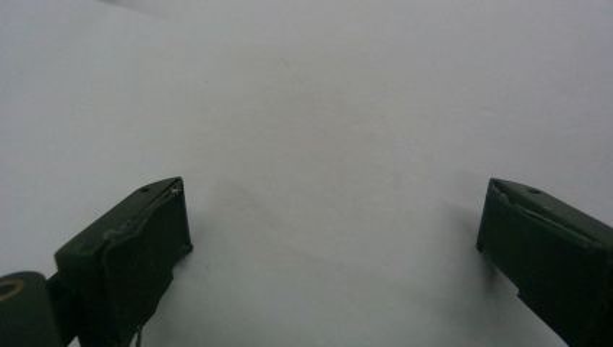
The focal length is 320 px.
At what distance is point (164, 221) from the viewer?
7.5 centimetres

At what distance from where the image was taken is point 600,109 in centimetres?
12.6

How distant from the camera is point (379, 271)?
99mm

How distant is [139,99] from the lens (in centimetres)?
12.5

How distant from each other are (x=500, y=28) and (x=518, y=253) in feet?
0.388

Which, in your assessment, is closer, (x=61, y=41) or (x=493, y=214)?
(x=493, y=214)

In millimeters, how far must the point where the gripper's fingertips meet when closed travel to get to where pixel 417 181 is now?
31

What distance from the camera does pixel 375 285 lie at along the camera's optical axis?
9.8 centimetres

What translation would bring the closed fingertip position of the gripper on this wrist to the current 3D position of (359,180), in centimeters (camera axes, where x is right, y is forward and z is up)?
(1.0, 0.0, 0.4)

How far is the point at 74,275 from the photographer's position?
0.056 m

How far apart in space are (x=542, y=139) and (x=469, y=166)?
34 millimetres

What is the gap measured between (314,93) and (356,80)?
0.75 inches

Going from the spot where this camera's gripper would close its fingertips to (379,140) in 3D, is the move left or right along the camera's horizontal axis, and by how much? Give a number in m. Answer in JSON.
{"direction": "right", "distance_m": 0.019}

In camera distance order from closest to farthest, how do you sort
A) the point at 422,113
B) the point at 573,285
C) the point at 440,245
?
the point at 573,285 → the point at 440,245 → the point at 422,113

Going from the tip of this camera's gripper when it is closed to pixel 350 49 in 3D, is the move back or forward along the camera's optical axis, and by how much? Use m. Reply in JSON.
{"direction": "forward", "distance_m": 0.026}

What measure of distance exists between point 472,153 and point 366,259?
0.191 feet

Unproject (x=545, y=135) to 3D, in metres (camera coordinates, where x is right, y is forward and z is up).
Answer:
(0.093, 0.121, 0.015)

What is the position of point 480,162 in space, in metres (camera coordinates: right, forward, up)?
(0.065, 0.117, 0.004)

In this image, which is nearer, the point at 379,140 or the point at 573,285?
the point at 573,285

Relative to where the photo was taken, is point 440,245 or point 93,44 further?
point 93,44

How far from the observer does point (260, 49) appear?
0.451 feet

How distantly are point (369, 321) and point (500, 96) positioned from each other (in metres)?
0.104

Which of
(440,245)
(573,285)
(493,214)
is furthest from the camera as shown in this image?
(440,245)

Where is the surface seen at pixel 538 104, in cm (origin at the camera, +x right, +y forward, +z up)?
(9.4, 12.7, 2.8)

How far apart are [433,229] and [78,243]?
98 mm

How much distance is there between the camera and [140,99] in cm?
12.5

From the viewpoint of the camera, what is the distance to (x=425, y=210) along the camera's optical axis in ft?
0.356
